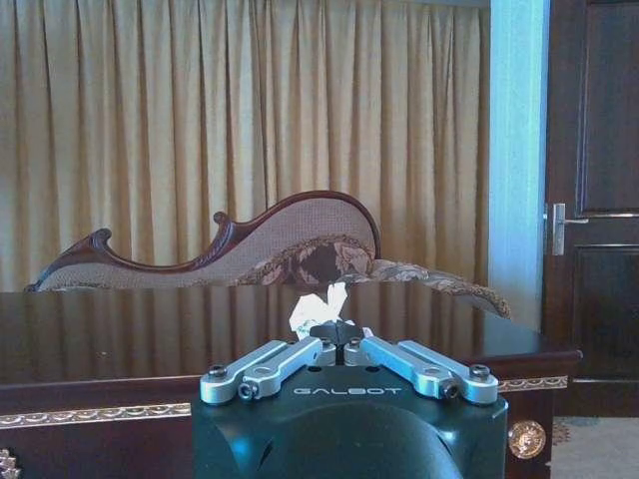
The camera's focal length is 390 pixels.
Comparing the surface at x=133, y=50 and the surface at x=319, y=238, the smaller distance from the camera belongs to the surface at x=319, y=238.
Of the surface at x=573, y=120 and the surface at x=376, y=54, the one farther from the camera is the surface at x=376, y=54.
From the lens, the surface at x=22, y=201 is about 2.29 metres away.
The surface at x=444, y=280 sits 1.29 metres from the camera.
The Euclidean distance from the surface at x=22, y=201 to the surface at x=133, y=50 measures 1.11 metres.
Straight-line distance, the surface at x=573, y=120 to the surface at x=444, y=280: 1.09 metres.
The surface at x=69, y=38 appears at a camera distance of 2.26 metres.
